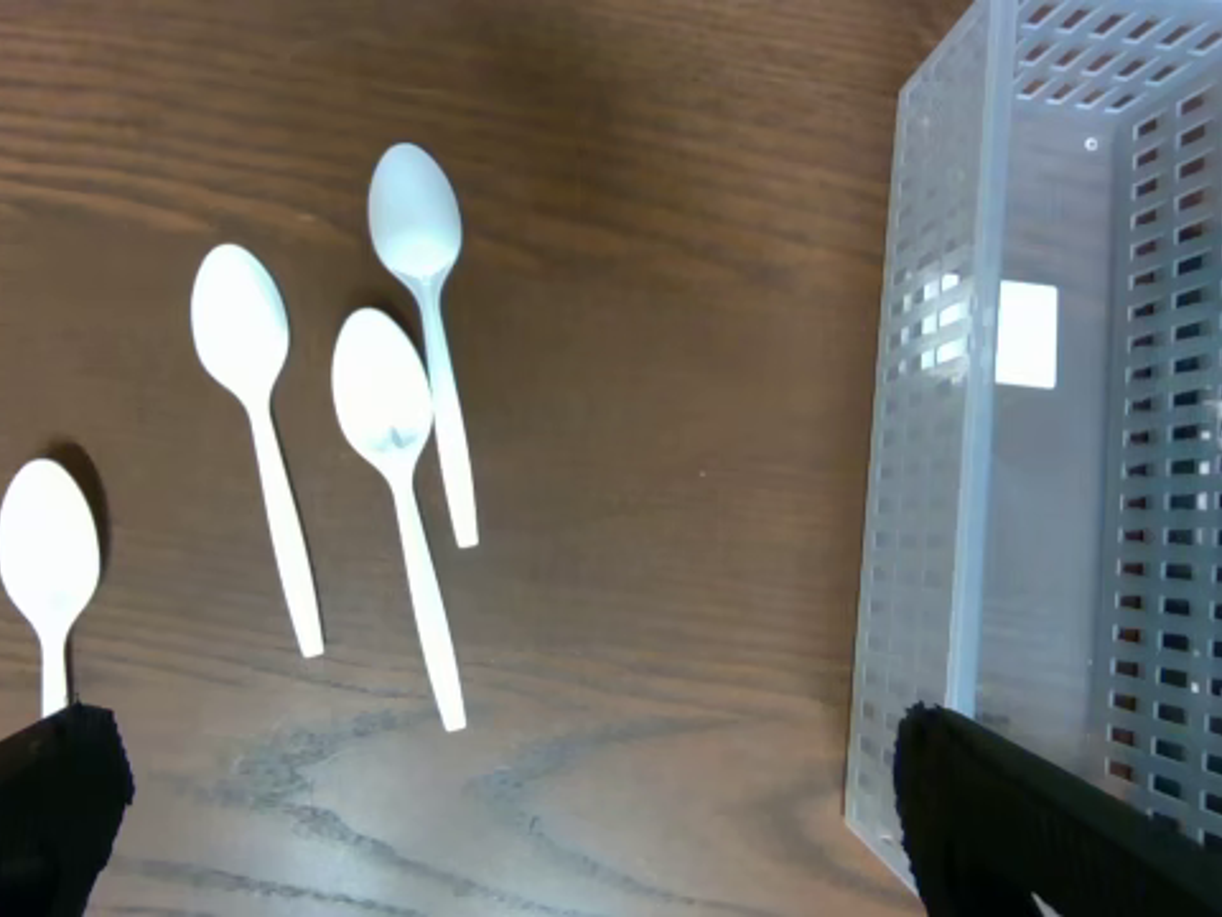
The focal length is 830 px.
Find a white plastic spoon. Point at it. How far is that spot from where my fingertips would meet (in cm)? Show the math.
Where the fingertips would meet: pixel (492, 753), depth ≈ 9.5 cm
White plastic spoon: pixel (411, 205), depth ≈ 33.7 cm
Ahead = object depth - fingertip depth = 33.7 - 9.5 = 24.2 cm
Right of the fingertips ≈ -3.5 cm
Down from the fingertips ≈ -13.8 cm
Total distance = √(ahead² + right² + down²) = √(24.2² + (-3.5)² + (-13.8)²) = 28.1 cm
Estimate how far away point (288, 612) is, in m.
0.327
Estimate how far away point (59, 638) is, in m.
0.317
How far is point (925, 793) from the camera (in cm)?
8.8
